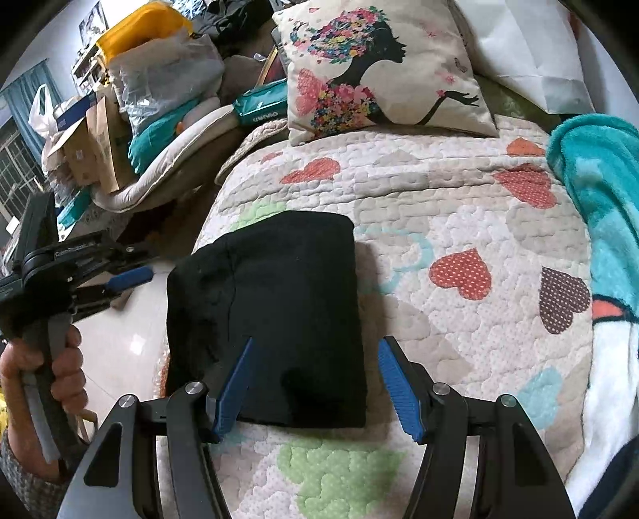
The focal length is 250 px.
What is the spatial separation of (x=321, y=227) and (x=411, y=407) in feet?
0.528

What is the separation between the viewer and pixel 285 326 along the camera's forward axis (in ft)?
0.545

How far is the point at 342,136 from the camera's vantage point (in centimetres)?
37.9

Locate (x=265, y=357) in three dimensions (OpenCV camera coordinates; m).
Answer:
(-0.035, 0.058, 0.162)

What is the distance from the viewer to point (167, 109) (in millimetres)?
475

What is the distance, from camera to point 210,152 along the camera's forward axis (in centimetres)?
48.5

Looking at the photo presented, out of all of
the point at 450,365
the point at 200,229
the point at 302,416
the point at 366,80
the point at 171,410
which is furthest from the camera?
the point at 200,229

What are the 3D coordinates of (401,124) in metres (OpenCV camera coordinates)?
(0.145, -0.253, 0.338)

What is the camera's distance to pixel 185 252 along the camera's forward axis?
3.172 feet

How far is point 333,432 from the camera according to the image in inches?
6.44

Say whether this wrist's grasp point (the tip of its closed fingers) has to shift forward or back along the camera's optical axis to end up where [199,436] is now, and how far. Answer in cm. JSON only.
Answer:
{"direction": "back", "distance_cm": 7.5}

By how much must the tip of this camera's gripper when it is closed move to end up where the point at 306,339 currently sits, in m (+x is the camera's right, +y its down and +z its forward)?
(-0.008, 0.007, 0.030)

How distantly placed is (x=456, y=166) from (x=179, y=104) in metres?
0.713

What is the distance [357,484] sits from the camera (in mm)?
132

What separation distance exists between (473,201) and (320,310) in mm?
230

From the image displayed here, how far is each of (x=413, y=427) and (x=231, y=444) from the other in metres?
0.182

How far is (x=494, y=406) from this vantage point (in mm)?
62

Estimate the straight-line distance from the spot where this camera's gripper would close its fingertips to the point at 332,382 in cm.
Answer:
3.9

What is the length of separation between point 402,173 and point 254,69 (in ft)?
2.381

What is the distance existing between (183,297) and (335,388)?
0.526 ft

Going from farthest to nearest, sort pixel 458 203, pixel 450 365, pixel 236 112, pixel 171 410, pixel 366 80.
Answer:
pixel 236 112
pixel 366 80
pixel 458 203
pixel 450 365
pixel 171 410

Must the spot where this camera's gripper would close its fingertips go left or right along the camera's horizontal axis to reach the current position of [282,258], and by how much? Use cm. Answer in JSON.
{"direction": "left", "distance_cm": 2.7}

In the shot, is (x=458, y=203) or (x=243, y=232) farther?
(x=458, y=203)

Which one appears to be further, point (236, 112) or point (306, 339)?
point (236, 112)

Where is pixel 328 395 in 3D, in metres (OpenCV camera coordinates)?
(0.008, 0.079, 0.146)

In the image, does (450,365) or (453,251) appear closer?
(450,365)

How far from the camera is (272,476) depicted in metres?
0.149
